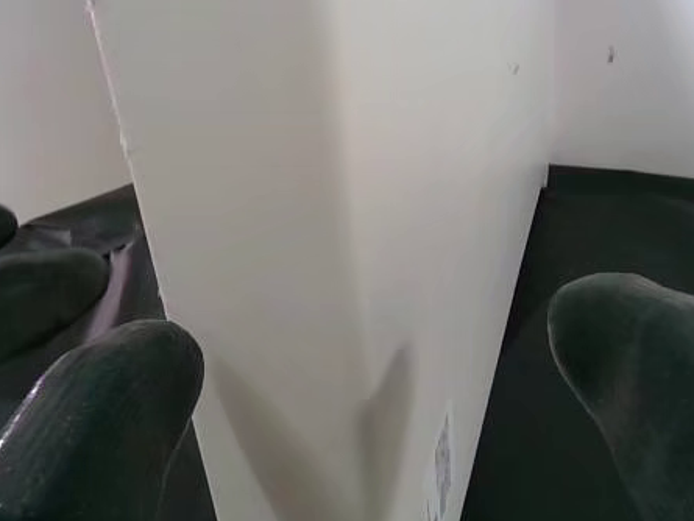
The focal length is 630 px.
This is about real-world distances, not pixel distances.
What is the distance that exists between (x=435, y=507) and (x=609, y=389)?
10.6 cm

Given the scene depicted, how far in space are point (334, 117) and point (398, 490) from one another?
0.09m

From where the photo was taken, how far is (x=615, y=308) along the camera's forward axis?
8.7cm

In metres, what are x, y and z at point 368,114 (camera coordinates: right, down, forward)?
(0.003, -0.024, 0.103)

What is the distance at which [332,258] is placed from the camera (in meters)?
0.10

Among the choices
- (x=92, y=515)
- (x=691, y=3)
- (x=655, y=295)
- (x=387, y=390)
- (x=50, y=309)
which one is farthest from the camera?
(x=691, y=3)

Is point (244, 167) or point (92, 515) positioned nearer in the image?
point (92, 515)

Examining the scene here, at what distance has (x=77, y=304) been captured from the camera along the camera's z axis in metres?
0.18

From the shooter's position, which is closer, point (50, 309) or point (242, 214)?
point (242, 214)

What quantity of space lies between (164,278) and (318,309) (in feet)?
0.09

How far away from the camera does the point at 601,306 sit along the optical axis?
9.1cm

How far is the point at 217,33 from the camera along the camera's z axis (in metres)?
0.09

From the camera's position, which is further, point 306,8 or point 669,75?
point 669,75

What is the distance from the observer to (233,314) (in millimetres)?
106

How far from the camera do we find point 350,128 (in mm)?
93

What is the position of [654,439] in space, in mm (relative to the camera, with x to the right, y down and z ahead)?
(37, 21, 76)

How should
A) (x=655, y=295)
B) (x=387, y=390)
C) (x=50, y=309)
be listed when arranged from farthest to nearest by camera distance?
(x=50, y=309)
(x=387, y=390)
(x=655, y=295)

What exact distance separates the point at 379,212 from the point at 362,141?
0.02 metres

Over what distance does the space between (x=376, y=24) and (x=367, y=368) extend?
0.06 metres

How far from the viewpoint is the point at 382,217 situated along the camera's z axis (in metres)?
0.11

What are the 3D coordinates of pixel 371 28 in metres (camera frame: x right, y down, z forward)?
(0.004, -0.037, 0.101)

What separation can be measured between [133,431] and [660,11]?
0.54m

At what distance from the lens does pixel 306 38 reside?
3.30 inches
